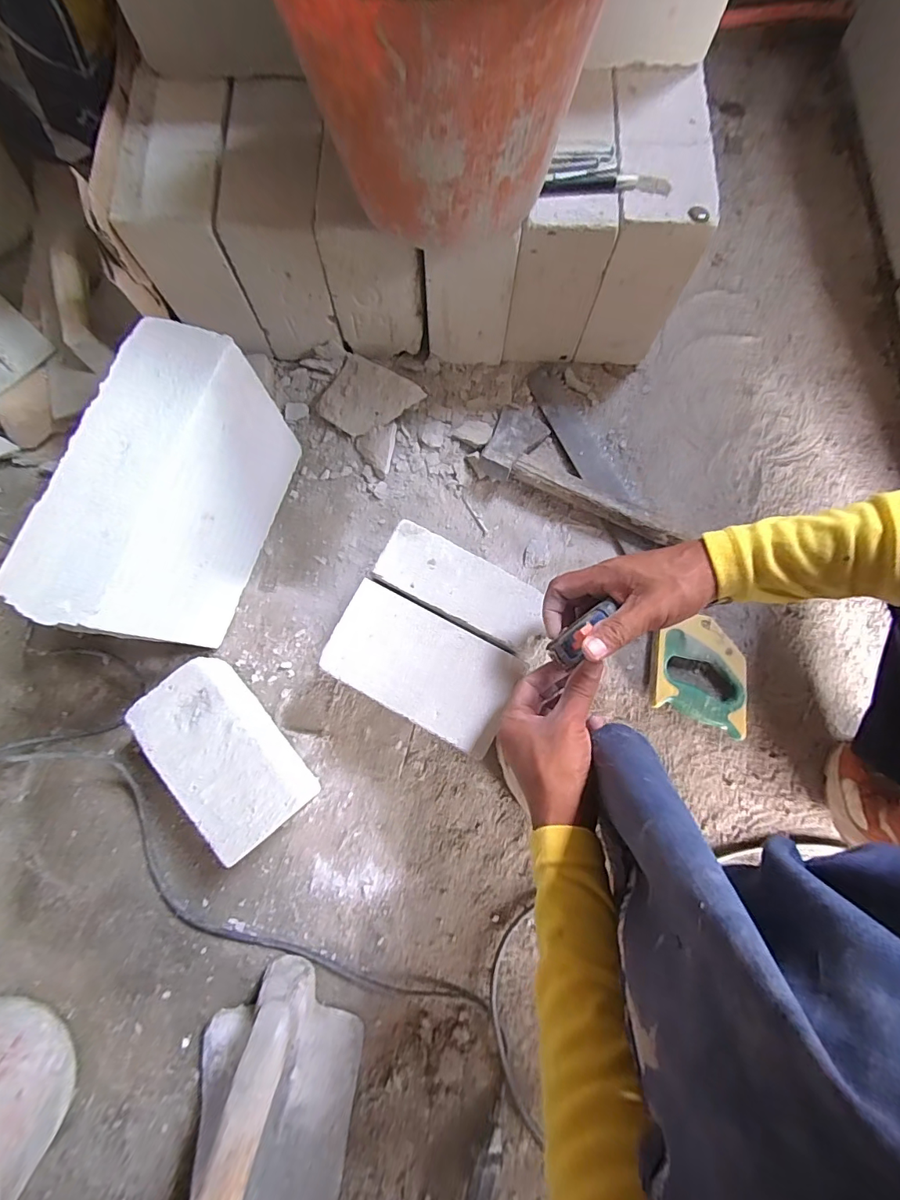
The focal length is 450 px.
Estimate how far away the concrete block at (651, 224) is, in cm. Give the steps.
Opposite edges: (677, 69), (636, 365)
Physical size ~ 37.8 cm
Size in pixels = sqrt((677 - 636)**2 + (365 - 69)**2) = 299 px
Depth = focal length * physical size / size in pixels = 450 * 37.8 / 299 = 56.9 cm
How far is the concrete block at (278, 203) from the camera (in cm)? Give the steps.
Opposite edges: (260, 80), (283, 360)
Physical size ~ 34.9 cm
Size in pixels = sqrt((283 - 260)**2 + (360 - 80)**2) = 281 px
Depth = focal length * physical size / size in pixels = 450 * 34.9 / 281 = 55.9 cm
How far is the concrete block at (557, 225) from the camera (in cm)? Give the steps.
Opposite edges: (609, 70), (513, 362)
Physical size ~ 38.7 cm
Size in pixels = sqrt((609 - 513)**2 + (362 - 70)**2) = 307 px
Depth = focal length * physical size / size in pixels = 450 * 38.7 / 307 = 56.7 cm
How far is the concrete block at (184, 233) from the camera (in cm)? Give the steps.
Opposite edges: (139, 68), (270, 353)
Physical size ~ 38.5 cm
Size in pixels = sqrt((270 - 139)**2 + (353 - 68)**2) = 314 px
Depth = focal length * physical size / size in pixels = 450 * 38.5 / 314 = 55.2 cm
